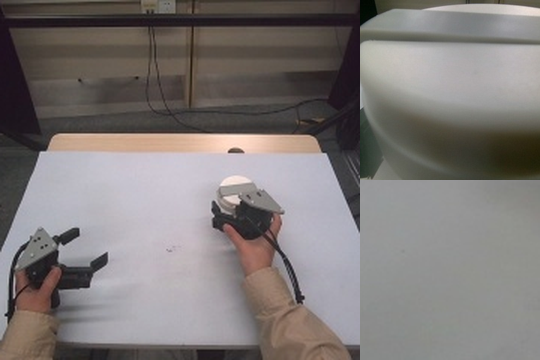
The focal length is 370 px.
> Estimate how far from the lens point (493,233) is. Tell me briefly.
Roughly 0.308 meters from the viewpoint.
> From where the camera stands, is point (484,259) or point (377,203) closer? Tell me briefly.
Closer: point (484,259)
> Which is closer to the camera if you compare point (506,253) and point (381,333)? Tell me briefly.
Point (381,333) is closer to the camera.
> I want to know how far point (475,268) is from the camera. Tell me briefly.
Estimated at 0.261 meters.
> Could you check if point (503,299) is closer to the camera than 0.3 meters?
yes
> Estimate, in the real 3D scene, the distance from point (506,253) to point (493,233). Tell me briefly.
Looks like 0.029 meters.
